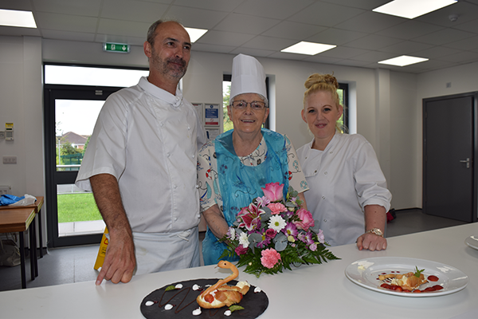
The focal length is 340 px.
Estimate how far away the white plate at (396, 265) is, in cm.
109.6
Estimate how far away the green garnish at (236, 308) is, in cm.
85.7
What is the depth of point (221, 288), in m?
0.898
